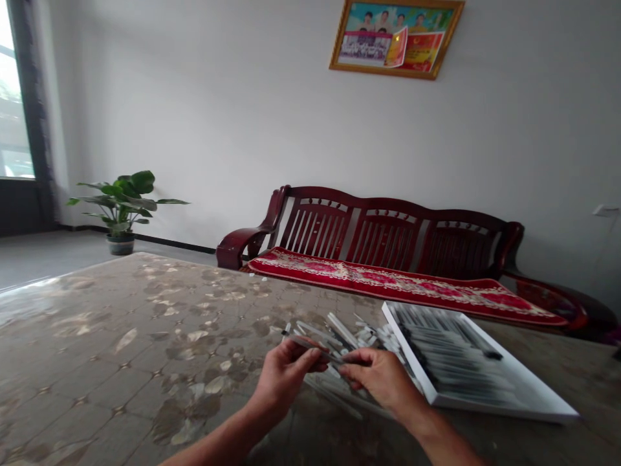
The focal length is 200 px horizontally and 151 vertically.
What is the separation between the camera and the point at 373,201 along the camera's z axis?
1446 millimetres

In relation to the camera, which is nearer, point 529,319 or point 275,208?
point 529,319

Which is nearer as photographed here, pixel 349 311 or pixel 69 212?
pixel 349 311

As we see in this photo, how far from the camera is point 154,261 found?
73.0cm

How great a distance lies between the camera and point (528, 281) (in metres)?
1.228

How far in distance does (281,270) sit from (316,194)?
0.771 m

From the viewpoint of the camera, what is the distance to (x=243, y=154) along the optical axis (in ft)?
6.512

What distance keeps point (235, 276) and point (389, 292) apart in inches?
28.42

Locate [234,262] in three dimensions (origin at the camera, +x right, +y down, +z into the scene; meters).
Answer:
(-0.367, 0.188, 1.003)

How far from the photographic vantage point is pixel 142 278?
1.996ft

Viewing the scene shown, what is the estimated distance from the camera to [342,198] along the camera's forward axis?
146.2 centimetres

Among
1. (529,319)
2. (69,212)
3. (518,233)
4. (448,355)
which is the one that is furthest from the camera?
(69,212)

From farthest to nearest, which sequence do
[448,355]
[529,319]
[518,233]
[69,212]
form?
1. [69,212]
2. [518,233]
3. [529,319]
4. [448,355]

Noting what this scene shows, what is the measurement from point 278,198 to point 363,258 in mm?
840

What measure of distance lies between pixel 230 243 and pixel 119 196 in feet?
3.590

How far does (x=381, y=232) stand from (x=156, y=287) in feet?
4.292

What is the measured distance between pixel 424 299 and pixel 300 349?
34.00 inches

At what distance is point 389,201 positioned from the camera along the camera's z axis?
144.5cm

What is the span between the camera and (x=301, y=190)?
57.00 inches

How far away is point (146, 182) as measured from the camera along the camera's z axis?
151.2 centimetres

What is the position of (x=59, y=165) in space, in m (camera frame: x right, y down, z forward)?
(-2.121, -0.760, 1.767)

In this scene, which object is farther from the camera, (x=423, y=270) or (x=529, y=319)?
(x=423, y=270)

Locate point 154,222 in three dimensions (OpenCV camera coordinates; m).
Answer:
(-1.307, -0.116, 1.744)
